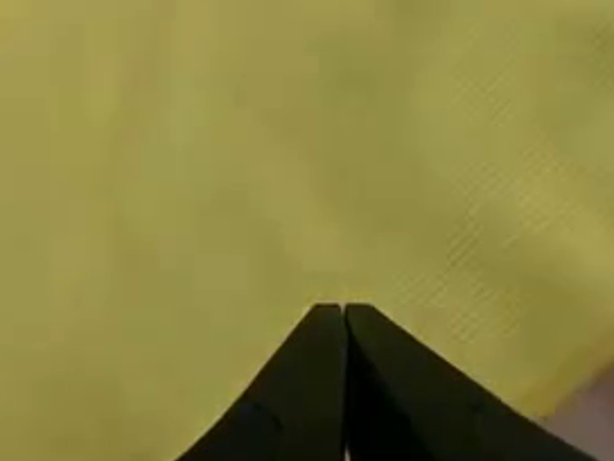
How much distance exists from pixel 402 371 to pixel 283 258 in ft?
0.31

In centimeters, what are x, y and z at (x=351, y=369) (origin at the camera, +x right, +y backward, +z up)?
(0.5, -8.6, -1.6)

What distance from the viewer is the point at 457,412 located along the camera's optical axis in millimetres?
71

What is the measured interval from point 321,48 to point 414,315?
6.9 centimetres

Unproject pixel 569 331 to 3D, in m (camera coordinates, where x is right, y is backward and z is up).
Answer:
(0.053, -0.151, -0.020)

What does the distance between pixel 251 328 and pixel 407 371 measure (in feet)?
0.31

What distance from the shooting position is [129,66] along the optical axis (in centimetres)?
19.8

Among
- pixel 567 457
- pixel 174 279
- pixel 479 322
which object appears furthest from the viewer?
pixel 174 279

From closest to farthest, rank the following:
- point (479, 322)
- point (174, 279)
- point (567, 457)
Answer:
point (567, 457) < point (479, 322) < point (174, 279)

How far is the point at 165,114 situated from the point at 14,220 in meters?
0.05

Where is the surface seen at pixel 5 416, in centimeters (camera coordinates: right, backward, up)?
(-8.1, -19.3, -5.0)

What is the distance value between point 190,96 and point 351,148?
47 millimetres

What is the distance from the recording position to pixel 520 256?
15.6 centimetres

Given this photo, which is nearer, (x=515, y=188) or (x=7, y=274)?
(x=515, y=188)

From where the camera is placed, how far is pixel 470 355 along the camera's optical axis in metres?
0.16

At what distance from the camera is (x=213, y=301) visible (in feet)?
0.58

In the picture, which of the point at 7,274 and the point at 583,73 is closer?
the point at 583,73

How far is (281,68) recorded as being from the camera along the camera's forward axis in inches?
7.17

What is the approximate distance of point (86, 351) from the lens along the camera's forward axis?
188 mm

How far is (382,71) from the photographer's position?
0.17m

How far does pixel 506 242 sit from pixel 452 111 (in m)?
0.03

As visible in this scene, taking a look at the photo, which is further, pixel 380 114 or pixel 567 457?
pixel 380 114

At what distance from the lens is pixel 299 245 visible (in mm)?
173
